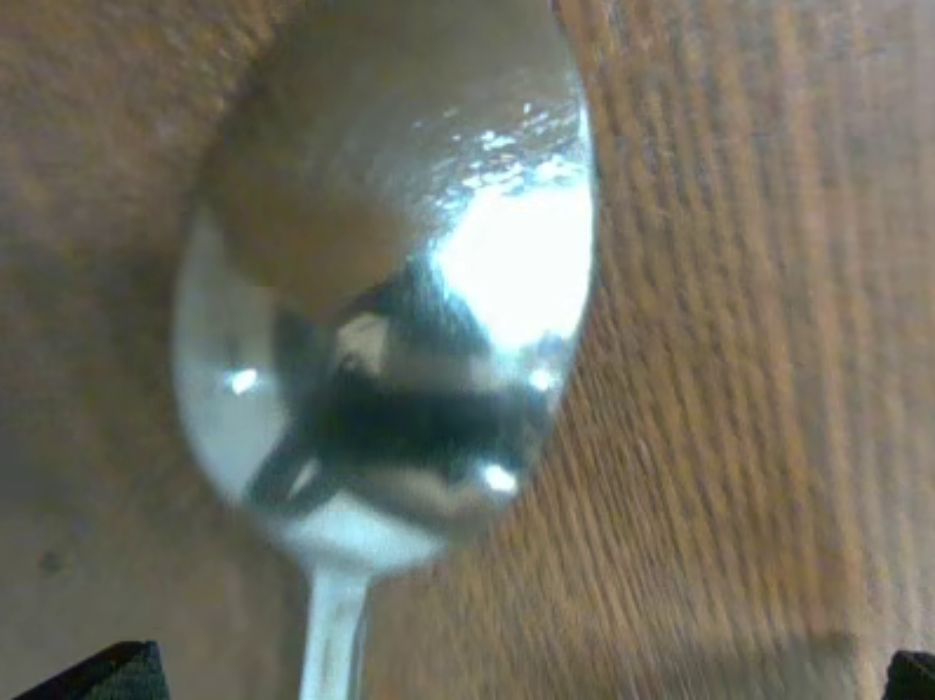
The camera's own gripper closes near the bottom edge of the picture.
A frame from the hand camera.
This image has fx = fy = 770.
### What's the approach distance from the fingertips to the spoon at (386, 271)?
13 mm.

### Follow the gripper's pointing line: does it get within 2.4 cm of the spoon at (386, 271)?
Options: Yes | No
No

